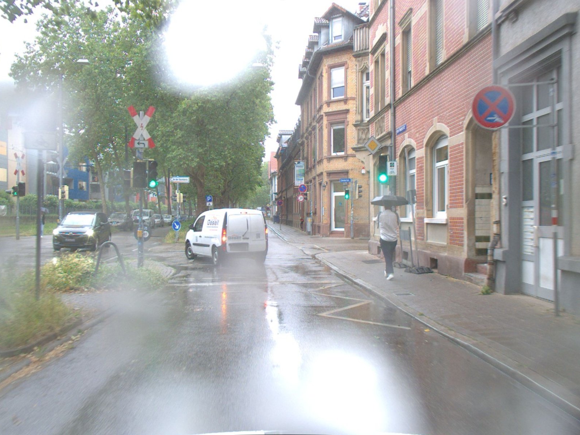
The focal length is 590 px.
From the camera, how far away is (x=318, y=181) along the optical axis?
133 ft

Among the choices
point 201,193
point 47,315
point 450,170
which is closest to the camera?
point 47,315

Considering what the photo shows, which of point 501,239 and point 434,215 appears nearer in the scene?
point 501,239

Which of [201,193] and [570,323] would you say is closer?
[570,323]

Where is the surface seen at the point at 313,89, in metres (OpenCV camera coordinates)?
(1.78, -9.35, 44.90)

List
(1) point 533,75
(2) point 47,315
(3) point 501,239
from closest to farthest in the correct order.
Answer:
(2) point 47,315 < (1) point 533,75 < (3) point 501,239

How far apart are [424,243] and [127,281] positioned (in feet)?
25.4

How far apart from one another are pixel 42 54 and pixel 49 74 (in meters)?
0.26

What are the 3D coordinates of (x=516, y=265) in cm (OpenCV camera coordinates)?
(397, 81, 1035)

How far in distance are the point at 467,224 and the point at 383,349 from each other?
339 cm

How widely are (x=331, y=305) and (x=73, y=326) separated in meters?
4.51

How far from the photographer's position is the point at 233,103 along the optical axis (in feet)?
142

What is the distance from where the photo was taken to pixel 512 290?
1032 cm

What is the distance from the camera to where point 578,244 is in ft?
27.0

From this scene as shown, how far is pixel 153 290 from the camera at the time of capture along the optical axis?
12655 mm

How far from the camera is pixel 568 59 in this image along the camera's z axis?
8287 millimetres

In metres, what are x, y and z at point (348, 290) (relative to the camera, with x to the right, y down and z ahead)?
(1.24, 1.48, 12.41)

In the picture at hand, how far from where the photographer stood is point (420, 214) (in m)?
16.0

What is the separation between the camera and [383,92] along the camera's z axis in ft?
66.0

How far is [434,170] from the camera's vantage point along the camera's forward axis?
1531cm

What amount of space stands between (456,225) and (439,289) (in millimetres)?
2272

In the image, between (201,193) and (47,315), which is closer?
(47,315)

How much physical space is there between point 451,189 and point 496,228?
2.91 meters
